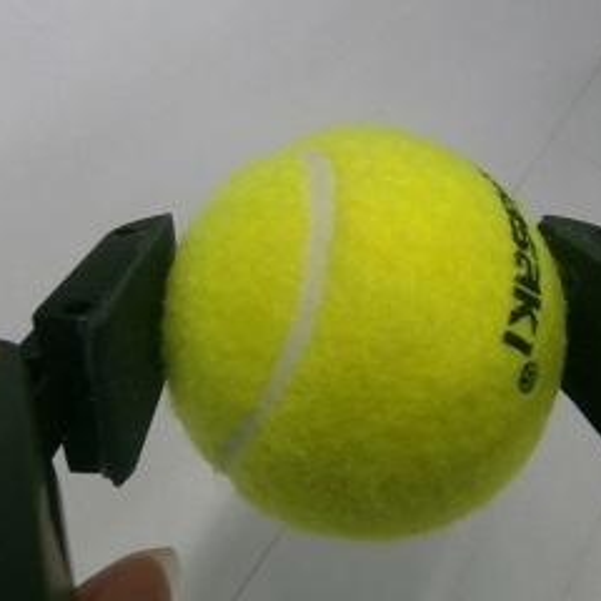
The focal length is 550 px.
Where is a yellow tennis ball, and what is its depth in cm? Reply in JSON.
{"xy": [361, 334], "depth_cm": 5.8}
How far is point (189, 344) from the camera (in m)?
0.071
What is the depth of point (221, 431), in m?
0.068
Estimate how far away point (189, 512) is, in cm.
18.0
